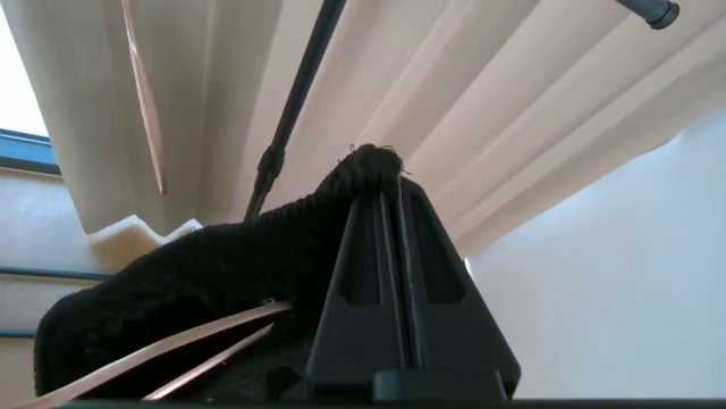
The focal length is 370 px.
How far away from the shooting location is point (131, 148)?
2.906ft

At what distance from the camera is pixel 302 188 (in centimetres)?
109.5

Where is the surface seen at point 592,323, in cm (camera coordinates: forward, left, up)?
(104.1, -66.8, -33.8)

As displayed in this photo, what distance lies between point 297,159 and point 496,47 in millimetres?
565

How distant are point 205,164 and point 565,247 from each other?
112.7 cm

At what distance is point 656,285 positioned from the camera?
0.921m

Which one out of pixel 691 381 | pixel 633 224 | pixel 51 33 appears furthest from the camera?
pixel 633 224

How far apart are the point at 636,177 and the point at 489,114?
1.694ft

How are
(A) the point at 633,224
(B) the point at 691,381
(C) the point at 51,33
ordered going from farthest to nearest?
(A) the point at 633,224
(B) the point at 691,381
(C) the point at 51,33

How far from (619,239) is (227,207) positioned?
1131mm

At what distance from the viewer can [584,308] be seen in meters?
1.074

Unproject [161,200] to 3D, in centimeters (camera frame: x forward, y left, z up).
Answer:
(101.3, 56.1, 1.5)

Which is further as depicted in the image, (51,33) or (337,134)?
(337,134)

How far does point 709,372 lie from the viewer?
793 millimetres

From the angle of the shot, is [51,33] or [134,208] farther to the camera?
[134,208]

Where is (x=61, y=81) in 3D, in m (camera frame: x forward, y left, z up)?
(0.670, 0.562, 0.234)

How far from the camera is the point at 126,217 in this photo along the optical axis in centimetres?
111.7

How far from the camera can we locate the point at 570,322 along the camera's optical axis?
110.3 cm

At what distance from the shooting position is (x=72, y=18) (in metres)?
0.605

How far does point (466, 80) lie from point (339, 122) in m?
0.298

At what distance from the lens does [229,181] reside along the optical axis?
96.0cm

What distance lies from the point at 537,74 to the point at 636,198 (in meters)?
0.537

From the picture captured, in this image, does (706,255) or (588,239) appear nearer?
(706,255)
